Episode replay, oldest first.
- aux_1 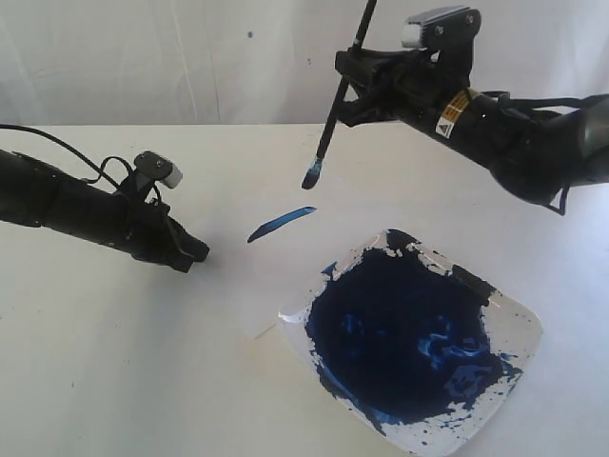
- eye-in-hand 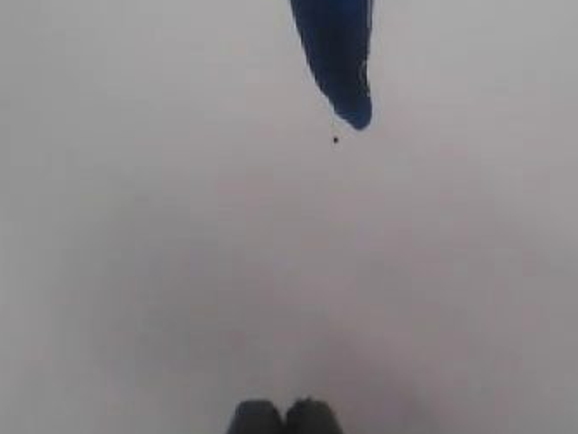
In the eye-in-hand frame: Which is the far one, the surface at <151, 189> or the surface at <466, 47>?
The surface at <466, 47>
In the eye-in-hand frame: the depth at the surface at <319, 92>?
0.157 metres
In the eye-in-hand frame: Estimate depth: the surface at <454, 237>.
0.151 metres
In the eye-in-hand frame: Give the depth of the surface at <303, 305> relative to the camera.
0.140 metres
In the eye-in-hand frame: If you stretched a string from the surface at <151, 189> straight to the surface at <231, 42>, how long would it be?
0.033 metres
